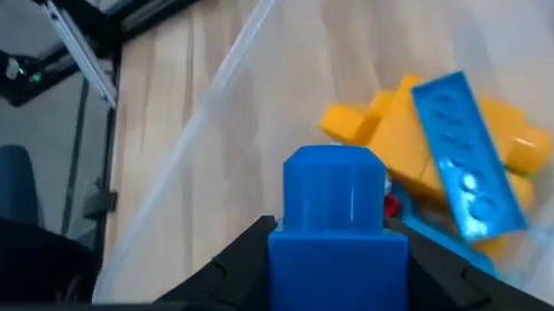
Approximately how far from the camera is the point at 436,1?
12.70 inches

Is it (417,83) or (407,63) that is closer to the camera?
(417,83)

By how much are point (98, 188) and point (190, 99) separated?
0.576ft

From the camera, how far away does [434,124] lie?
0.21 metres

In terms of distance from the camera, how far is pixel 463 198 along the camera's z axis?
0.646ft

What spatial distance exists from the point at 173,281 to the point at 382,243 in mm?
345

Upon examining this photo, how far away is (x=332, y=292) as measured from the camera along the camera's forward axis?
7.8 cm

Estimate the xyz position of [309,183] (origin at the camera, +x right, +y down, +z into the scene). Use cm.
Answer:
(0.8, 0.6, 8.3)

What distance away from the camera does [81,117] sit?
207.2 centimetres

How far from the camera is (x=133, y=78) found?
21.08 inches

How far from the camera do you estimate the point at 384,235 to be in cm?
7.9

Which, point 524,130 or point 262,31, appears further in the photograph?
point 262,31

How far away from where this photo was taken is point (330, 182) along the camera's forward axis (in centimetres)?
8.2

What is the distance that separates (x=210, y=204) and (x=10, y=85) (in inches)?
19.96

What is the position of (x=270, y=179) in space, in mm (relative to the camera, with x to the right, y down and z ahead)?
(-6, 23, 355)

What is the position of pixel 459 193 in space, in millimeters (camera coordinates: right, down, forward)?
(102, 21, 198)

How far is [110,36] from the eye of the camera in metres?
0.56

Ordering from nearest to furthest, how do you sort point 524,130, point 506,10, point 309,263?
point 309,263 → point 524,130 → point 506,10

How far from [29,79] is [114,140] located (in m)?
0.28

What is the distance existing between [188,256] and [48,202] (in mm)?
1953

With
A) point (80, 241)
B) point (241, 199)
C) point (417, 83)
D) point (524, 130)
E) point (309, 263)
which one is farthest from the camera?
point (80, 241)

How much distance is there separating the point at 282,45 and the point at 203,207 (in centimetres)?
19.4

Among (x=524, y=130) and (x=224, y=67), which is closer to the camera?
(x=524, y=130)
